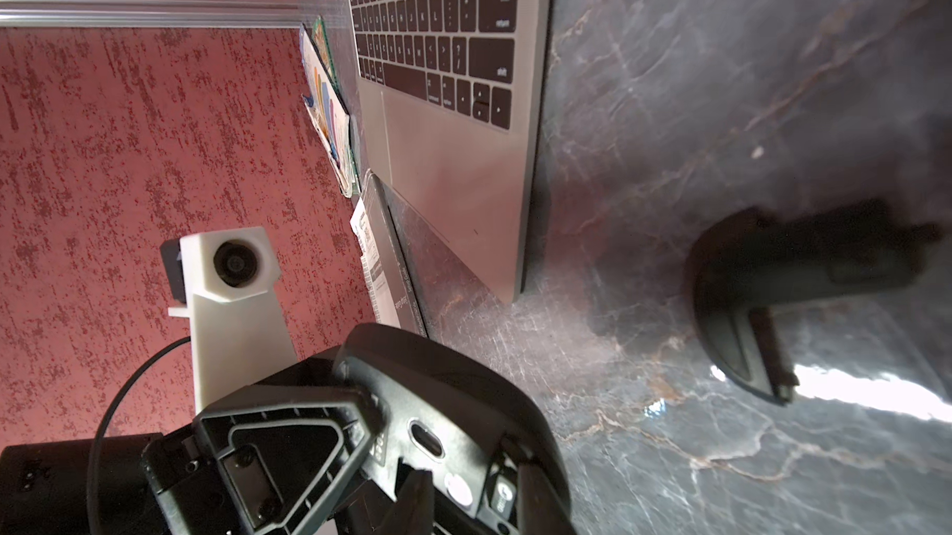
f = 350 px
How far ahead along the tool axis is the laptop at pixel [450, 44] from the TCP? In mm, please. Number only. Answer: 173
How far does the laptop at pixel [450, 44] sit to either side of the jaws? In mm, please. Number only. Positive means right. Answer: -13
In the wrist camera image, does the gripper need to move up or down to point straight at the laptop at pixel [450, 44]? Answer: up
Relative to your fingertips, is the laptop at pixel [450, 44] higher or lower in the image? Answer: higher
